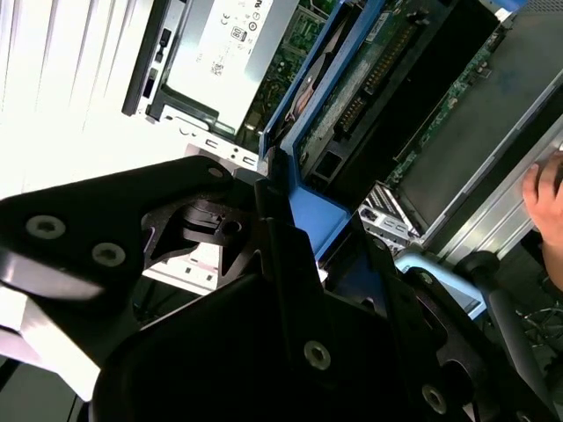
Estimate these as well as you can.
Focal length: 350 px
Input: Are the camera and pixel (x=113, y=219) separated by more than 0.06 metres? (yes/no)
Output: Yes.
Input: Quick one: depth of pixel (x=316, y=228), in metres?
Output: Around 0.143 metres.
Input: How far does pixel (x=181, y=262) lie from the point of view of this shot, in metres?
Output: Around 0.607 metres.
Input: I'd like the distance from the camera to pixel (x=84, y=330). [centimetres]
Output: Around 6.5 centimetres.
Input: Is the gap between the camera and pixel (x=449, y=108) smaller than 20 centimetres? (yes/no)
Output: No.
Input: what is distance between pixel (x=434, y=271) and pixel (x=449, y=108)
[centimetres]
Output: Around 26.9 centimetres.
